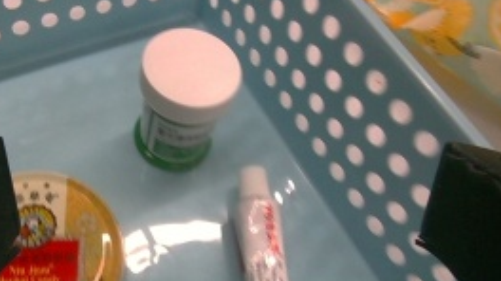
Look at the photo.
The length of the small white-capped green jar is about 0.065 metres.
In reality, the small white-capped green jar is 0.035 metres wide.
